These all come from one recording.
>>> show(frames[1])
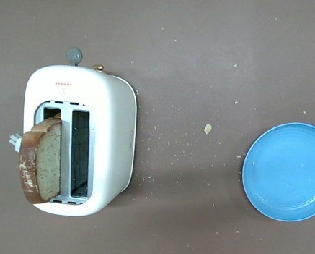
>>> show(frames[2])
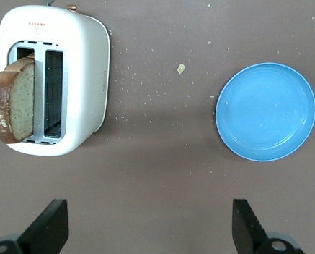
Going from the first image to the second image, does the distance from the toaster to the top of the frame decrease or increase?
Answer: decrease
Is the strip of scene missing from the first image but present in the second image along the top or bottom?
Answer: bottom
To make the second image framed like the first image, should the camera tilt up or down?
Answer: up
